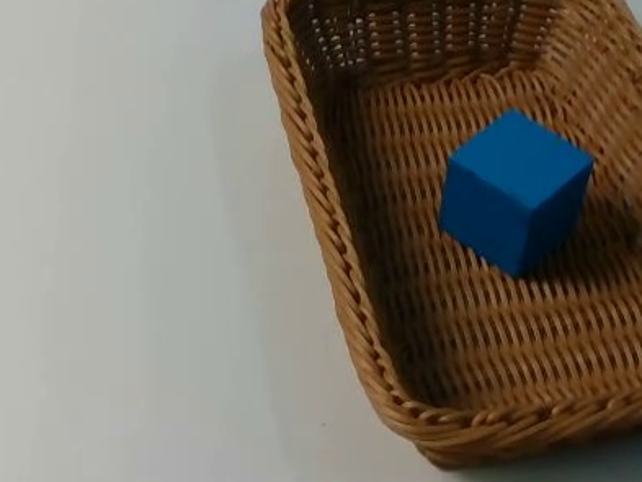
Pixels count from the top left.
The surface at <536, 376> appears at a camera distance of 46 centimetres.
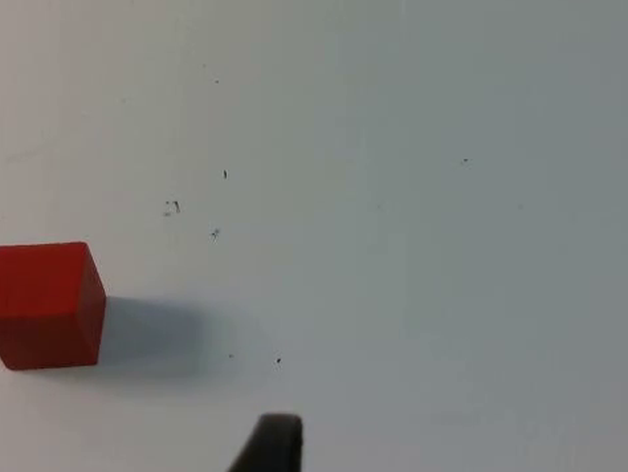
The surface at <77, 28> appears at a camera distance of 68 centimetres.
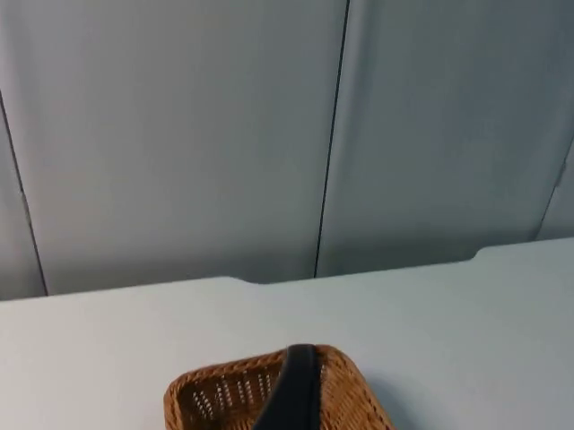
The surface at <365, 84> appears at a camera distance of 74 centimetres.
